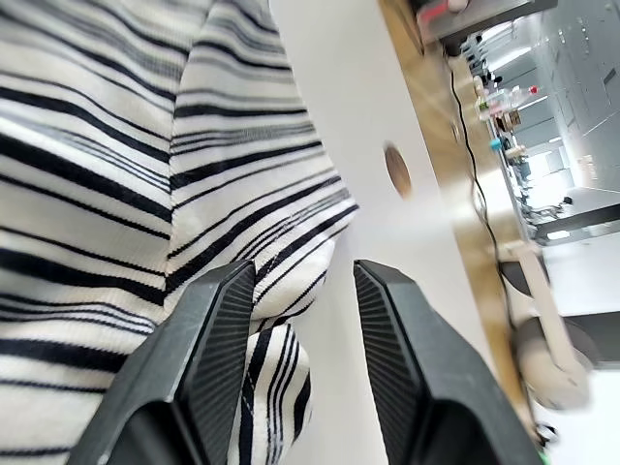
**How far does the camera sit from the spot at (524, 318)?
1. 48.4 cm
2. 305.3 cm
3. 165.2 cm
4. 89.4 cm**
1

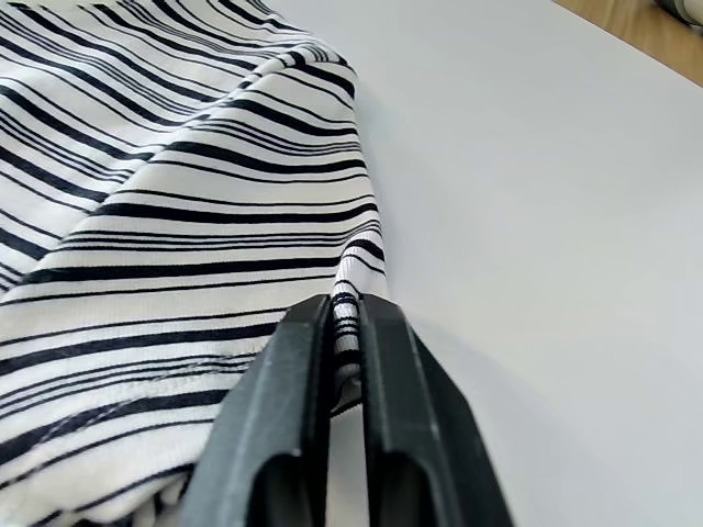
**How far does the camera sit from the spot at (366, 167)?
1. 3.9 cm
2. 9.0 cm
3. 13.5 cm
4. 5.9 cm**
3

